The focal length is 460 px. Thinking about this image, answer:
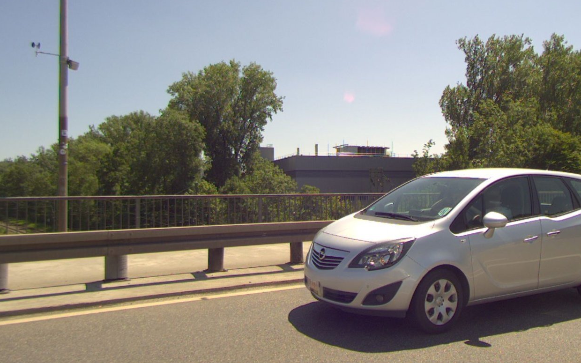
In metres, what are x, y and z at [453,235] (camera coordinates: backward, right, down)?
(-4.52, 1.64, 0.52)

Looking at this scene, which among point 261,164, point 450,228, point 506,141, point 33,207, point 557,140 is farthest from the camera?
point 261,164

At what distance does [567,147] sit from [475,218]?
61.3m

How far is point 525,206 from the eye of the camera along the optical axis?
5.34 m

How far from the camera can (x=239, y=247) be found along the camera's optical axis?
332 inches

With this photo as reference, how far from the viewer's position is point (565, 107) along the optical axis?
213 ft

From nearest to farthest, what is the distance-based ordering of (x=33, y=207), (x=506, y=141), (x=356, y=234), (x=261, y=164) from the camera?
1. (x=356, y=234)
2. (x=33, y=207)
3. (x=506, y=141)
4. (x=261, y=164)

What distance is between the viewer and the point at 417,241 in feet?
15.0

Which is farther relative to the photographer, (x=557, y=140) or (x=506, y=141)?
(x=557, y=140)

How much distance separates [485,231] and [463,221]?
275 millimetres

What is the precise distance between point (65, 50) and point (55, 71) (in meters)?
0.40

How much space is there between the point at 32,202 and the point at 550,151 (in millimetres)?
58653

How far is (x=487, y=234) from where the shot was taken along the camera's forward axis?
4630mm

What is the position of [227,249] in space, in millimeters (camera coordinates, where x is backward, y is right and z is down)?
(-8397, -1110, 1165)

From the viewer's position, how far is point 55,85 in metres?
8.56

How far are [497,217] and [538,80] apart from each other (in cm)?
7452

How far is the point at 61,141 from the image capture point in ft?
28.4

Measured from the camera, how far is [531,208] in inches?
208

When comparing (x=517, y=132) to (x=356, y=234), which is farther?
(x=517, y=132)

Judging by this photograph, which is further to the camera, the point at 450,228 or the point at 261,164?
the point at 261,164

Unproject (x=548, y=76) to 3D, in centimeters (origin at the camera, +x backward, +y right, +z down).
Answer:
(-6652, 3888, -1519)

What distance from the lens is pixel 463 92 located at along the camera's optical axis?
77.7 m

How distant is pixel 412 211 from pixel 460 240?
0.80 m
